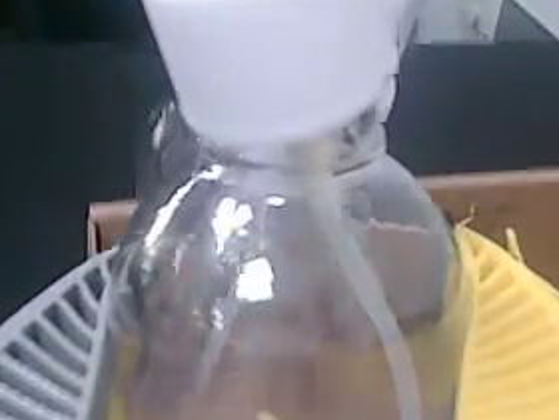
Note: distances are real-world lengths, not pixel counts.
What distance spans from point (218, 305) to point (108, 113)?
0.275 metres

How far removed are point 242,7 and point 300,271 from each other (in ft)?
0.100

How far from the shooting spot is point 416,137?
1.285 ft

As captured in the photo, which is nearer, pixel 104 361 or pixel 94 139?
pixel 104 361

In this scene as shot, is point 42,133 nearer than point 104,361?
No

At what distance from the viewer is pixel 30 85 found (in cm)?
37.6

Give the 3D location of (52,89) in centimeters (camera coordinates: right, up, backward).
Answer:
(-9.4, 5.0, -37.5)

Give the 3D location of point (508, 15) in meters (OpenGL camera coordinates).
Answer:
(0.366, 0.310, -1.425)

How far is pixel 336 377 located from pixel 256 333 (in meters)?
0.010

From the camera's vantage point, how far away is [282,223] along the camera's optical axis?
0.102 m

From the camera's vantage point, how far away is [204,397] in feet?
0.343

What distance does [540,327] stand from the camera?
0.111m

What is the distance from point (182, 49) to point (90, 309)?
3.5 cm

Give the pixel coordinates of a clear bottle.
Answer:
(266,329)

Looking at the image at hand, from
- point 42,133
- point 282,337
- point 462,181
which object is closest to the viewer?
point 282,337

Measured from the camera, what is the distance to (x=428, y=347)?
0.108 metres

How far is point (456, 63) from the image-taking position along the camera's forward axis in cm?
45.1

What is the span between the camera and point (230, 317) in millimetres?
102
